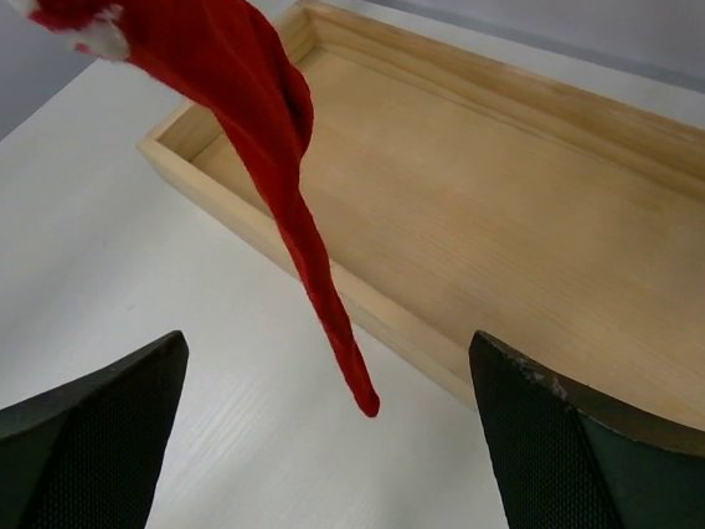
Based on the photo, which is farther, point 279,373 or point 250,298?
point 250,298

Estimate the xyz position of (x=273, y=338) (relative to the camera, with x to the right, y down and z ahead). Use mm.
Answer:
(-61, 57, 373)

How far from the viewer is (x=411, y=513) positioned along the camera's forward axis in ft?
0.961

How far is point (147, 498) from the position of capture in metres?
0.118

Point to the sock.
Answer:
[277,149]

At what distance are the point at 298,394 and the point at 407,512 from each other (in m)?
0.107

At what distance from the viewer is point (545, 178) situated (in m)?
0.390

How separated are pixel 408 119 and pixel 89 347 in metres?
0.347

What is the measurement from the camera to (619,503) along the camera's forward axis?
0.246 ft

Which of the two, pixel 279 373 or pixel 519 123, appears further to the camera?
pixel 519 123

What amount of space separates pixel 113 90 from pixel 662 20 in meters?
0.582

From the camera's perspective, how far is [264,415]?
343 mm

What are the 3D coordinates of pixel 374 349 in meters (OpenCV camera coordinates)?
(0.015, 0.062, 0.352)

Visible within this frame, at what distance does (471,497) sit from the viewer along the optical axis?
0.291 metres

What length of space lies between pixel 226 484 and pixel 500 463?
251mm

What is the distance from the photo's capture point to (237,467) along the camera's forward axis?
32.8 cm

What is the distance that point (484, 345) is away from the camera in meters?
0.150

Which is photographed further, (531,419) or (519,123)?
(519,123)
